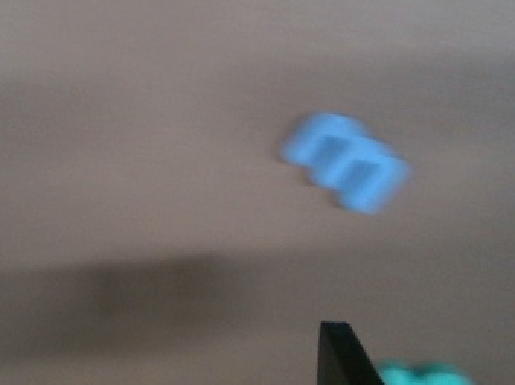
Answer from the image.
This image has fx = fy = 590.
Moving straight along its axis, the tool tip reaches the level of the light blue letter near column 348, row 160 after 0.048 m.
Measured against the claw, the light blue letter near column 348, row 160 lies right.
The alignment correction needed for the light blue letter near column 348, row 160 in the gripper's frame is 0.068 m to the right and 0.046 m up.
